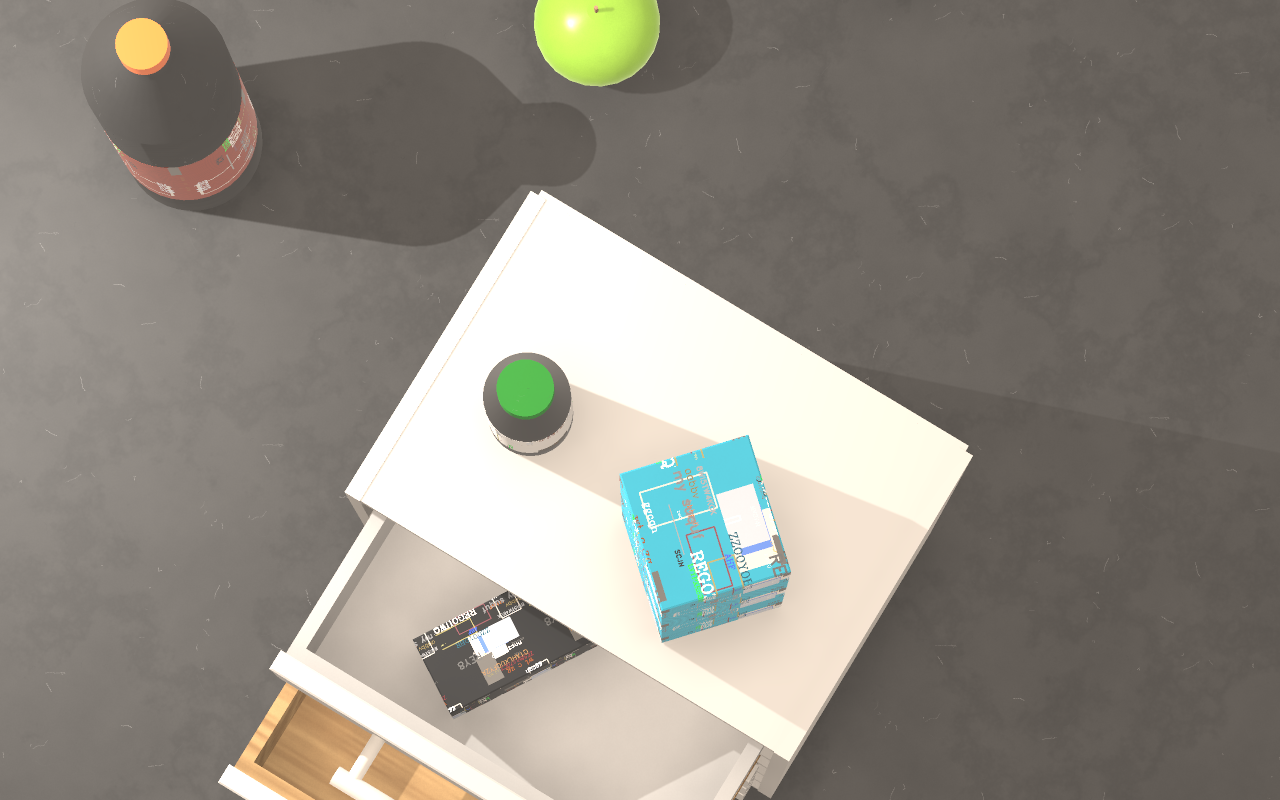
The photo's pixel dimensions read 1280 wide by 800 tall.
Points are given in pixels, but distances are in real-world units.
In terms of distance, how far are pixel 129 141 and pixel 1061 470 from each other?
0.631 m

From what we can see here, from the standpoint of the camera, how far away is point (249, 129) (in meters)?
2.981

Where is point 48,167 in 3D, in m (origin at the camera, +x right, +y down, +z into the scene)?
(-0.375, -0.148, 3.069)

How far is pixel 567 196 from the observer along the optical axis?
10.058 ft

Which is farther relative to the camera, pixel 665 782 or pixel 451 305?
pixel 451 305

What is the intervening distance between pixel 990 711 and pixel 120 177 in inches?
25.40

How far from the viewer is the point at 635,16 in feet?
9.883

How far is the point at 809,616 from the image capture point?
2.605 metres

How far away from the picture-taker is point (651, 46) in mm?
3030

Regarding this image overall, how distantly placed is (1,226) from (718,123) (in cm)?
45.9

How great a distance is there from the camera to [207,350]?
10.019 feet

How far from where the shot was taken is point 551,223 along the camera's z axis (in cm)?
263.3

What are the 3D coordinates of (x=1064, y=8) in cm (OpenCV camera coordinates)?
(27.0, -24.9, 308.0)

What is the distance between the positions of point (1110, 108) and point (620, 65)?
12.45 inches

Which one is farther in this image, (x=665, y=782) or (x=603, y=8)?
(x=603, y=8)

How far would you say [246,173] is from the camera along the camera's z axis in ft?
9.978
